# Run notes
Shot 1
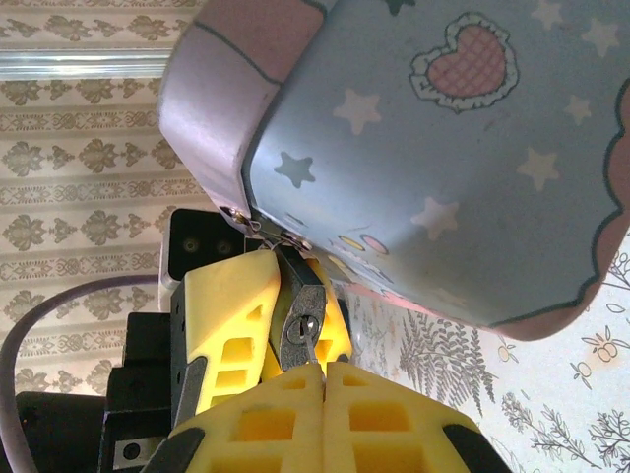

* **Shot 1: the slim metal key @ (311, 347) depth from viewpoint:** 12 cm
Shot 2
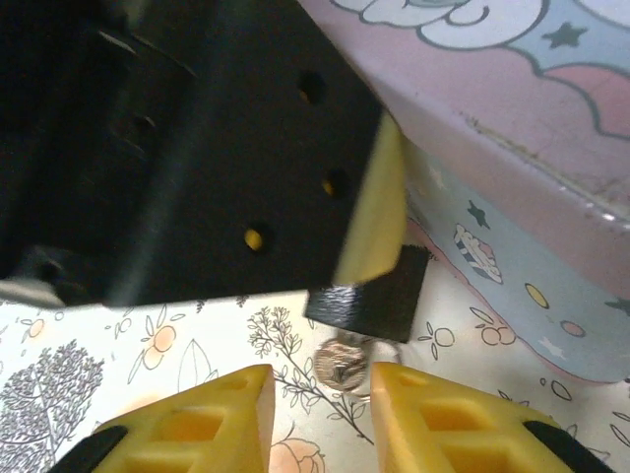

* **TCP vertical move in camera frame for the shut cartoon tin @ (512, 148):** up
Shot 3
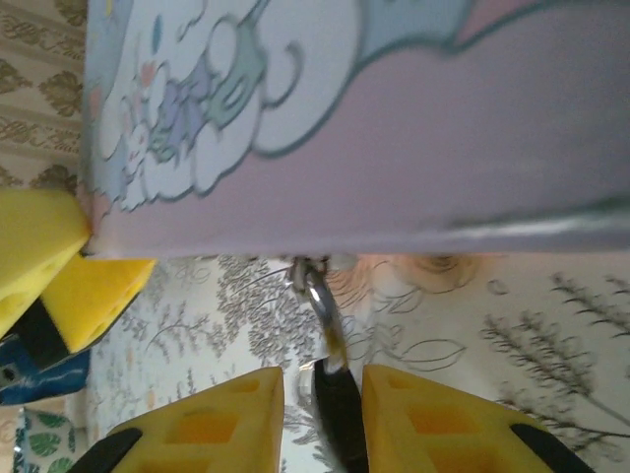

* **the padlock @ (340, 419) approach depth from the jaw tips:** 1 cm
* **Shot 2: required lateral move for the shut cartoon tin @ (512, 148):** right
